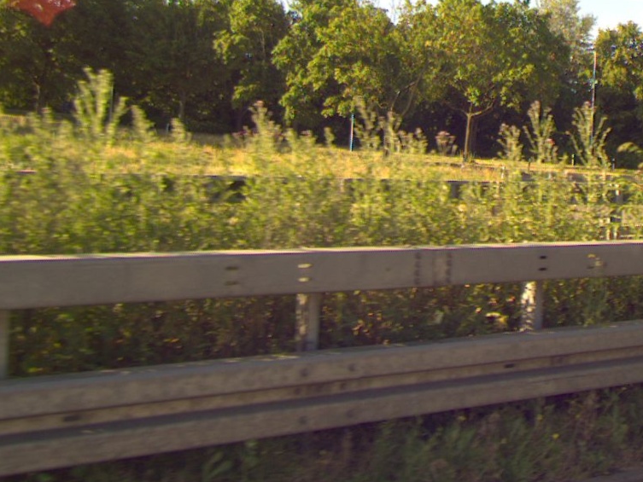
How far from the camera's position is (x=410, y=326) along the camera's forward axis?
4249mm

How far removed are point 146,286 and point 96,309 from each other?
27.8 inches

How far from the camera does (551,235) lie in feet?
15.2

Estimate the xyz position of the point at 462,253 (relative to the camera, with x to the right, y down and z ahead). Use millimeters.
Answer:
(701, 64, 4125)

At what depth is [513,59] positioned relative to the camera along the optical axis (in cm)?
6693

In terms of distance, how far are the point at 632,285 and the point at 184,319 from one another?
2.93 meters

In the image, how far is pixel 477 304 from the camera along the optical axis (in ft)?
14.7

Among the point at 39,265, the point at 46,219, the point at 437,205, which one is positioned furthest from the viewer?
the point at 437,205

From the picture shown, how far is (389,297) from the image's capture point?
13.8 feet

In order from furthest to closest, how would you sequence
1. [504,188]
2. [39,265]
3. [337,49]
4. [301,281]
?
[337,49] > [504,188] > [301,281] > [39,265]

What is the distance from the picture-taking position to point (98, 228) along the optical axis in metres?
4.01

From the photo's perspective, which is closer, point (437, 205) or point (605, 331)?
point (605, 331)

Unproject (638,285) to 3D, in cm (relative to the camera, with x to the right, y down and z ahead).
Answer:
(213, 30, 545)

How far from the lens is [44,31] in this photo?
6455 centimetres

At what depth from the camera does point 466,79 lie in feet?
245

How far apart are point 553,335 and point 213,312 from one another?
1957 mm

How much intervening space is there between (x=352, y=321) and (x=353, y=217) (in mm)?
728

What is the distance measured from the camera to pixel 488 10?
6870 cm

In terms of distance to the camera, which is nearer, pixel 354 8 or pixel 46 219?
pixel 46 219

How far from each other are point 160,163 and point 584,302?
7.83 feet

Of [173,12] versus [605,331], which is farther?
[173,12]

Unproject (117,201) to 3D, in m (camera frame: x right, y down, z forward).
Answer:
(-0.94, -0.18, 4.16)

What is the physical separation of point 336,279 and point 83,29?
211 feet
